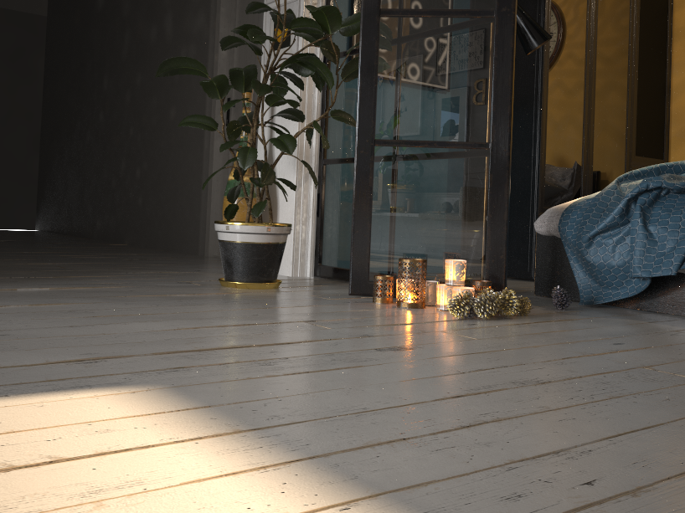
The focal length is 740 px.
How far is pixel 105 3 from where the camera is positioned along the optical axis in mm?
7188

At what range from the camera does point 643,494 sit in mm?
1002

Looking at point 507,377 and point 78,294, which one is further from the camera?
point 78,294

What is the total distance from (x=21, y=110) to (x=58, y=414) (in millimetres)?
8498

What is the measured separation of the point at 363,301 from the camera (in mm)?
3030

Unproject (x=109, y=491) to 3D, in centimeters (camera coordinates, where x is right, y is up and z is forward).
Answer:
(-28, -29, 93)

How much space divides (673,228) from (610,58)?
7.32ft

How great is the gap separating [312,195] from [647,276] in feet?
6.00

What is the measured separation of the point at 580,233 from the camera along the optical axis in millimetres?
3189

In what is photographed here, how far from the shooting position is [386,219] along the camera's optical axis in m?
3.11

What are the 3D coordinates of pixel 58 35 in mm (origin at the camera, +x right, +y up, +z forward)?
(-3314, 2570, 8419)

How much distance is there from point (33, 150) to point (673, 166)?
7.70 m

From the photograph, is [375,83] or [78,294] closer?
[78,294]

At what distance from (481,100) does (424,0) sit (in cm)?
49

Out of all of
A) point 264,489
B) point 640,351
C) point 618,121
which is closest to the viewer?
point 264,489

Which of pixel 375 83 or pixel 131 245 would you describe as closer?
pixel 375 83

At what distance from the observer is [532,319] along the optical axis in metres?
2.71

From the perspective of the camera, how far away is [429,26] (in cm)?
305

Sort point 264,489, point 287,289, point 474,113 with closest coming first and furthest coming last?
1. point 264,489
2. point 474,113
3. point 287,289

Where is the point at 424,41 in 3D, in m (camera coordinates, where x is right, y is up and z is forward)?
(0.35, 0.90, 3.05)

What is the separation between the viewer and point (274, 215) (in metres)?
4.19

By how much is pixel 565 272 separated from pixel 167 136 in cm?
366

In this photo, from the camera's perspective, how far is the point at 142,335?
2024 millimetres
